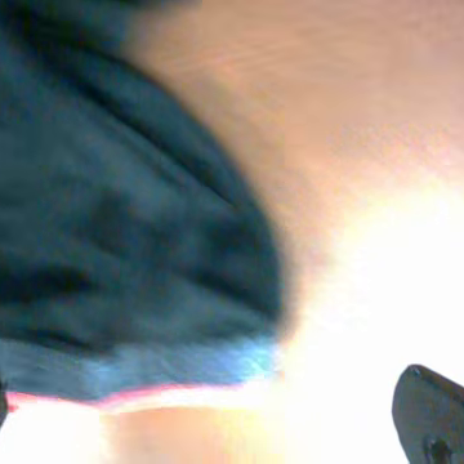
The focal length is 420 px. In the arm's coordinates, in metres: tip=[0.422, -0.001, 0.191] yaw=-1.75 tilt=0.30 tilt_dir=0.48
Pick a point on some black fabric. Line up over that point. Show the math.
Black fabric: at (106, 253)
Spot straight below the gripper: (253, 229)
Offset right in the image ~ -0.098 m
Offset up in the image ~ -0.018 m
Image right, in the arm's axes = (cos(yaw), sin(yaw)) = (cos(-1.75), sin(-1.75)) = (-0.178, -0.984)
Image up, in the arm's axes = (-sin(yaw), cos(yaw)) = (0.984, -0.178)
Move = offset right * image right + offset up * image up = -0.098 * (-0.178, -0.984) + (-0.018) * (0.984, -0.178) = (0.000, 0.100) m
New position = tip + move = (0.422, -0.001) + (0.000, 0.100) = (0.422, 0.099) m
Distance to move = sqrt(0.000**2 + 0.100**2) = 0.100 m
Lined up to begin with (within 0.02 m)? 0.100 >= 0.02, so no
